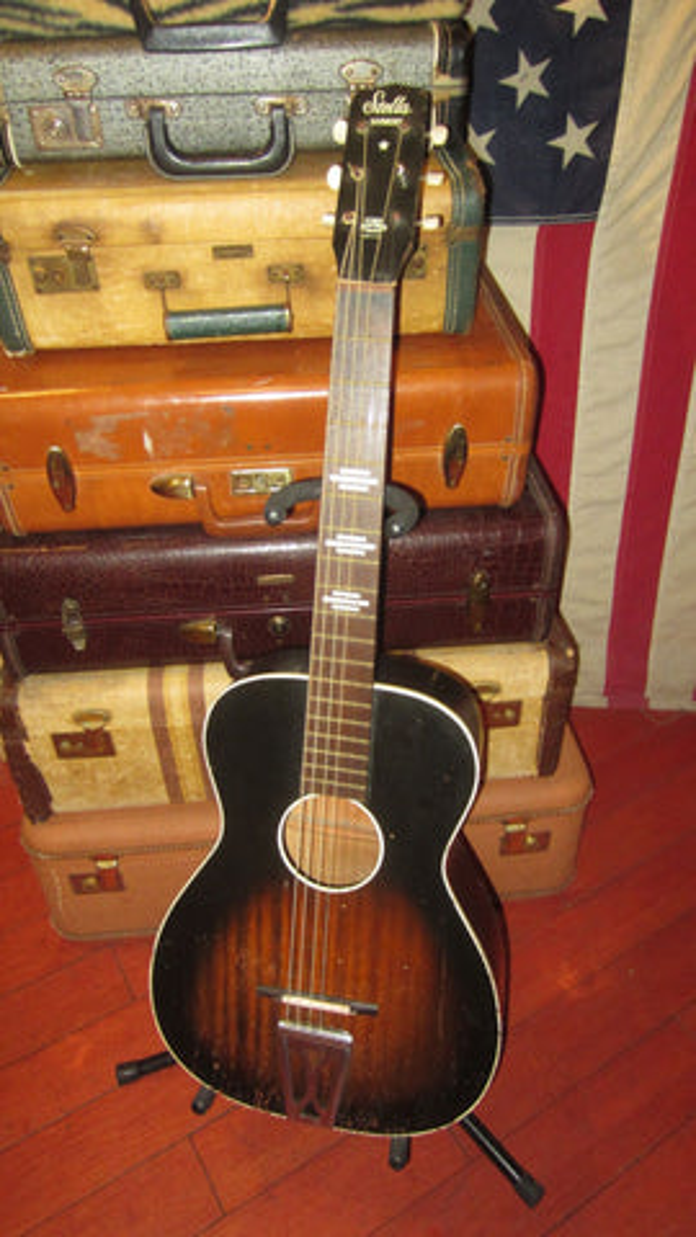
**Question:** Which has the larger depth value, the surface at (586, 266) or the acoustic guitar located at (346, 784)?
**Answer:** surface at (586, 266)

**Question:** Range to the black guitar stand located at (395, 1140) (cm)?
**Answer:** 120

**Question:** Distance of the suitcase latch located at (68, 114) from the lens (cm)?
**Answer:** 104

**Question:** Judging from the image, how far is the suitcase latch located at (68, 114) from the acoustic guitar located at (346, 784) (cm)?
**Answer:** 65

**Question:** quick q: the surface at (617, 627) farther from cam than the brown leather suitcase located at (181, 836)? Return a boolean.
**Answer:** True

